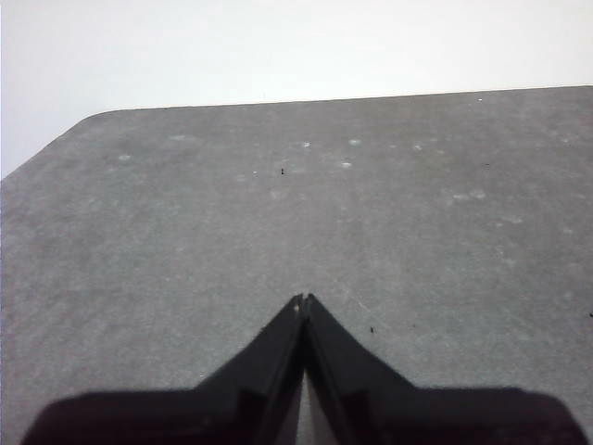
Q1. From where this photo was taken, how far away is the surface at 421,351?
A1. 26.1 cm

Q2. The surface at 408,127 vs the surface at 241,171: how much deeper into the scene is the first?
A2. 9.3 cm

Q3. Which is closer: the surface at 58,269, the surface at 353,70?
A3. the surface at 58,269

